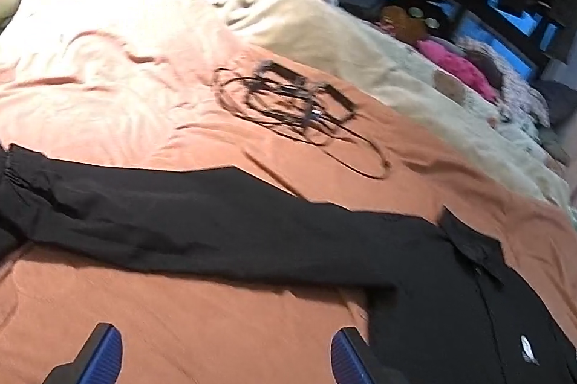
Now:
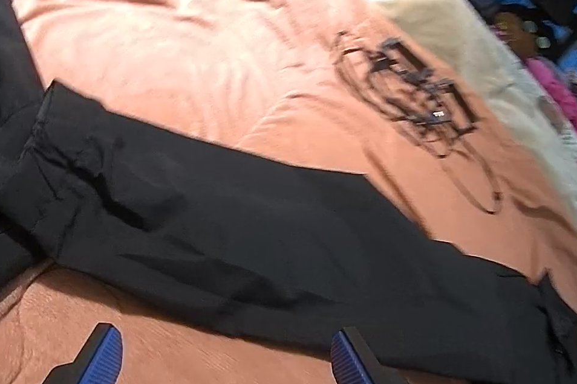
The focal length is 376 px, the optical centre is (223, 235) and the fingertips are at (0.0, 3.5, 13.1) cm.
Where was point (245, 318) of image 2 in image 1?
[150, 259]
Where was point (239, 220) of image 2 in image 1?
[139, 205]
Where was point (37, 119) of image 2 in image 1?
[6, 166]
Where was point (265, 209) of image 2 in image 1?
[158, 198]
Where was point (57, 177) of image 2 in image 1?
[24, 193]
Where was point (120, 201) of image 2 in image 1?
[63, 202]
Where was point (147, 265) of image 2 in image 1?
[84, 234]
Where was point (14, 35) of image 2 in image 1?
out of view
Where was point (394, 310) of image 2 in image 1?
[269, 247]
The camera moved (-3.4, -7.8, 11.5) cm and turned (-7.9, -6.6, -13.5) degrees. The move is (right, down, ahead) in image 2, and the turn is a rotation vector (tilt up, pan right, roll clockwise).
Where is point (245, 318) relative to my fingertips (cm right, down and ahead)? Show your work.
In image 1: (150, 259)
Lens distortion: small
With the camera's turn undone = (150, 259) rotated by (7.9, 6.6, 13.5) degrees = (196, 195)
Parallax in y = 195 − 318 = -123 px
Pixels from centre = 195 − 235 = -40 px
Depth = (focal length × move down − pixels from centre × move ahead) / parallax = (376 × (-7.8) − (-40) × 11.5) / (-123) = (-2932.8 − (-460)) / (-123) = -2472.8 / (-123) = 20.1 cm
Right of the camera = (x − centre x) × depth / focal length = (245 − 223) × 20.1 / 376 = 1.2 cm
Down from the camera = (y − centre y) × depth / focal length = (318 − 235) × 20.1 / 376 = 4.4 cm
From the fingertips = (right, down, depth) − fingertips = (1.2, 4.4, 20.1) − (0.0, 3.5, 13.1) = (1.2, 0.9, 7.0) cm
Between the fingers? no
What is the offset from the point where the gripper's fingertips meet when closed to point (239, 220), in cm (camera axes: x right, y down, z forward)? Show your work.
In image 1: (139, 205)
Lens distortion: small
With the camera's turn undone = (139, 205) rotated by (7.9, 6.6, 13.5) degrees = (197, 139)
Parallax in y = 139 − 220 = -81 px
Pixels from centre = 139 − 235 = -96 px
Depth = (focal length × move down − pixels from centre × move ahead) / parallax = (376 × (-7.8) − (-96) × 11.5) / (-81) = (-2932.8 − (-1104)) / (-81) = -1828.8 / (-81) = 22.6 cm
Right of the camera = (x − centre x) × depth / focal length = (239 − 223) × 22.6 / 376 = 1.0 cm
Down from the camera = (y − centre y) × depth / focal length = (220 − 235) × 22.6 / 376 = -0.9 cm
From the fingertips = (right, down, depth) − fingertips = (1.0, -0.9, 22.6) − (0.0, 3.5, 13.1) = (1.0, -4.4, 9.5) cm
Between the fingers? no
